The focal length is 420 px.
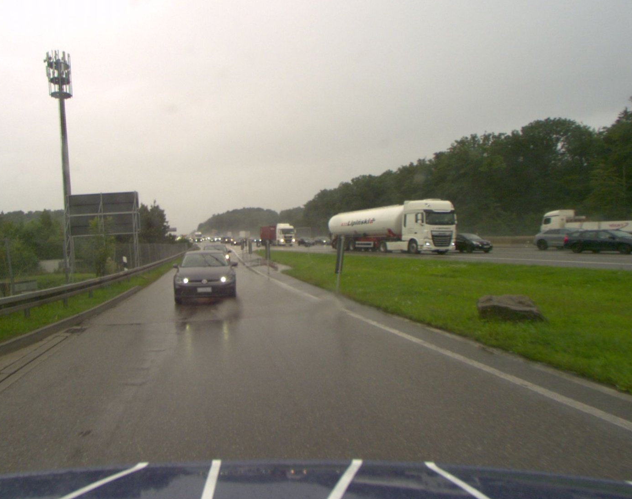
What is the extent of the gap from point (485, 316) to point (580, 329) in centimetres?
138

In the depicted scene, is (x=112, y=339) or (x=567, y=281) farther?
(x=567, y=281)

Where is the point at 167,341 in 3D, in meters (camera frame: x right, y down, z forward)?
(-2.74, 1.68, 7.14)

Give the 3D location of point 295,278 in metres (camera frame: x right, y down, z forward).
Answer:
(-1.13, 1.29, 18.94)

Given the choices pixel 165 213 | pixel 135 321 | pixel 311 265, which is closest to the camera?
pixel 135 321

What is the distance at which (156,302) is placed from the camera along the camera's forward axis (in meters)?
12.1

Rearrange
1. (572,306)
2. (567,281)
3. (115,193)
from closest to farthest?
(572,306) < (567,281) < (115,193)

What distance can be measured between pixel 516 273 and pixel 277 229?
57908 mm

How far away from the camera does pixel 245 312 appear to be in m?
10.3

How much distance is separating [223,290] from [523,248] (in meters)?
34.9

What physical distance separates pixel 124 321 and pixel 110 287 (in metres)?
3.87

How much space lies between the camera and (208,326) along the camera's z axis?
8.42 m

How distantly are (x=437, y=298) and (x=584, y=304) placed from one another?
3102mm

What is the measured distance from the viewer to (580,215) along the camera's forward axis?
5151 centimetres

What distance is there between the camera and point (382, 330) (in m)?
8.13

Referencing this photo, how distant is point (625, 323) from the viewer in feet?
29.2

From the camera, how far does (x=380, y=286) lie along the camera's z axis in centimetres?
1389

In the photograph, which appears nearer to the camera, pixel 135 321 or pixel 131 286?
pixel 135 321

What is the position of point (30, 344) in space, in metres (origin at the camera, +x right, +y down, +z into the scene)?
(-4.84, 1.63, 6.13)

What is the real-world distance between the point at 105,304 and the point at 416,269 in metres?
15.7

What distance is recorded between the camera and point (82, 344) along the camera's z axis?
673cm

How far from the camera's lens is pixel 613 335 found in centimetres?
758

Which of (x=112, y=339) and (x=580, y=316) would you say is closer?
(x=112, y=339)
